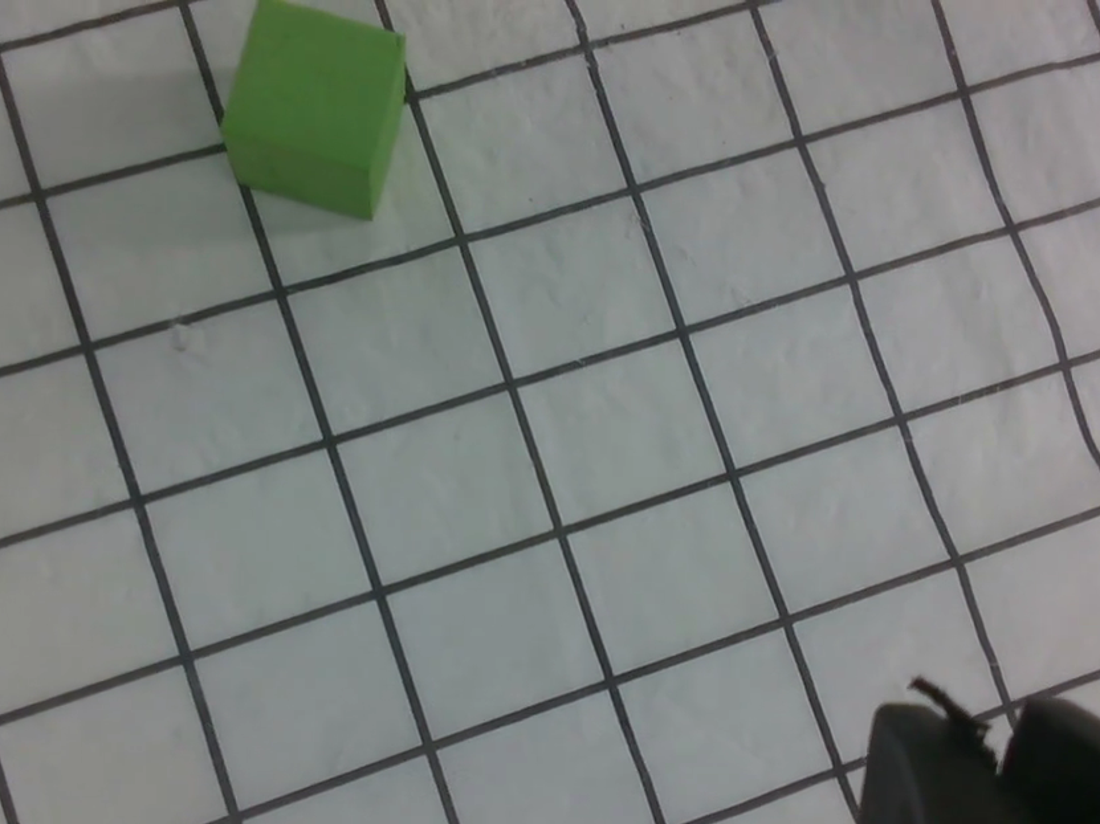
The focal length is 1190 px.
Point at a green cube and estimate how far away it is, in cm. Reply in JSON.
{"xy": [321, 77], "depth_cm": 27.6}
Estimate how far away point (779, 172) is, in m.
0.33
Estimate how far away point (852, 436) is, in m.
0.32
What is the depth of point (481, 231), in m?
0.31
